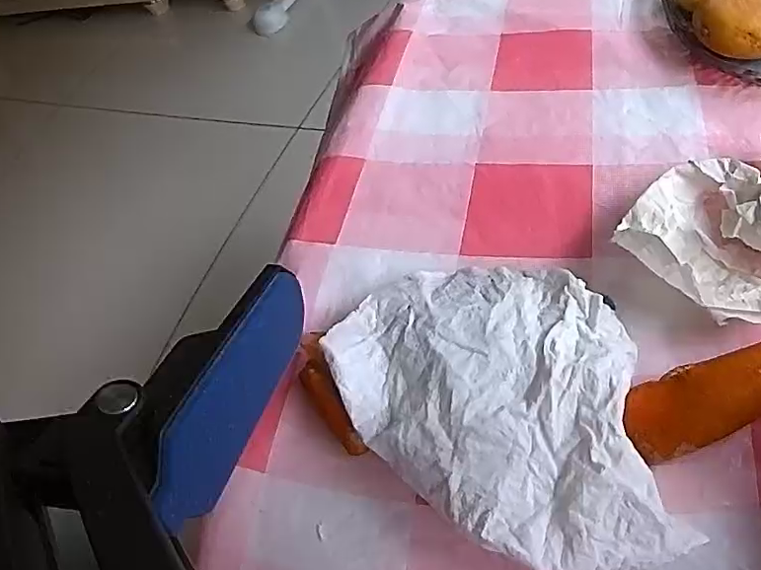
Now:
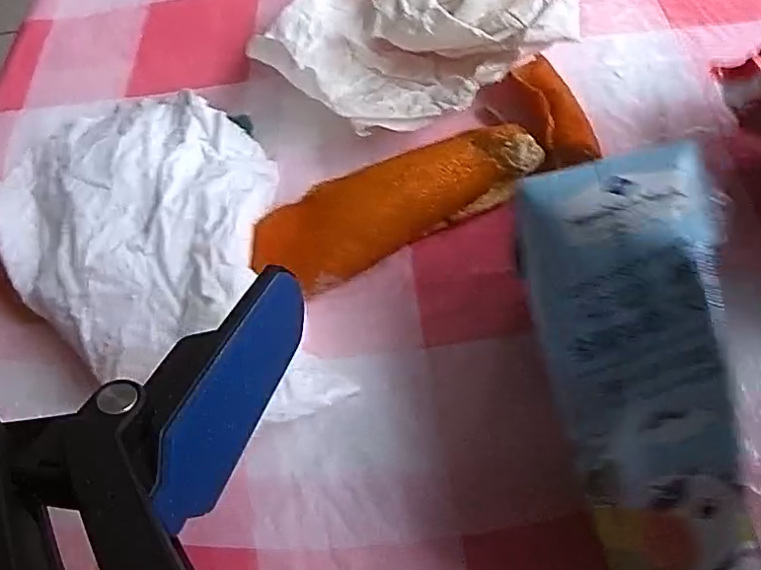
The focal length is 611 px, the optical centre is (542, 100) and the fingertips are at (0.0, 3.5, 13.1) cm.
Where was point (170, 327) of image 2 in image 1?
[547, 486]
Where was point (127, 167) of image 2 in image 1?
[504, 336]
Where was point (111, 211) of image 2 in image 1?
[489, 377]
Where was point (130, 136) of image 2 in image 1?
[503, 307]
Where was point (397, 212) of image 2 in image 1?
[756, 395]
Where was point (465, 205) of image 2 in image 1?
out of view
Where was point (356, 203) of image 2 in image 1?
[724, 387]
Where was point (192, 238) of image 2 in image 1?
[578, 409]
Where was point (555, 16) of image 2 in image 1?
out of view
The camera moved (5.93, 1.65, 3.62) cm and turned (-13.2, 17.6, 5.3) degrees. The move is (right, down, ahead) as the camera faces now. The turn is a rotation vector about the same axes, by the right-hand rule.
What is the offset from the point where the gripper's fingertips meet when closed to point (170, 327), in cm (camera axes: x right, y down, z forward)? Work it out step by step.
Same point in image 1: (547, 486)
Lens distortion: too large to triangulate
Estimated depth: about 13.1 cm
Right of the camera: about -9.8 cm
Down from the camera: about 6.0 cm
Offset = (right, down, depth) - fingertips = (-9.8, 6.0, 13.1) - (0.0, 3.5, 13.1) = (-9.8, 2.5, 0.0) cm
Between the fingers? no
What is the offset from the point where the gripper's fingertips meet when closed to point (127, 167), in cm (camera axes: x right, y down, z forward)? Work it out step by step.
Same point in image 1: (504, 336)
Lens distortion: too large to triangulate
Estimated depth: about 15.1 cm
Right of the camera: about -12.4 cm
Down from the camera: about 2.0 cm
Offset = (right, down, depth) - fingertips = (-12.4, 2.0, 15.1) - (0.0, 3.5, 13.1) = (-12.4, -1.5, 2.0) cm
Between the fingers? no
